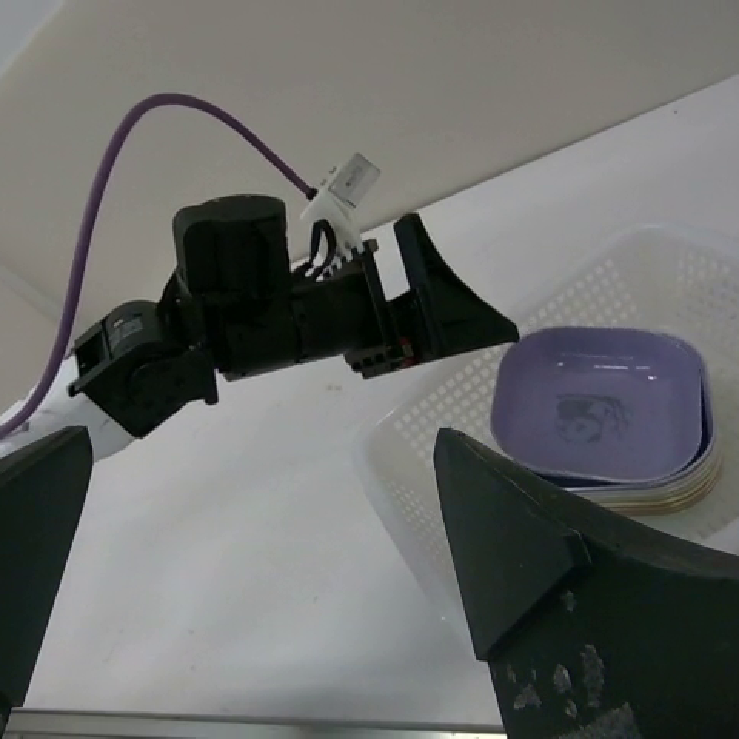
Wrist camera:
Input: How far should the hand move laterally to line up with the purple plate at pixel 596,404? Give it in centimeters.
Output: Around 26.6 centimeters to the right.
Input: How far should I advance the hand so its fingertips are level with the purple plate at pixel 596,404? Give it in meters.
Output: Something like 0.219 meters.
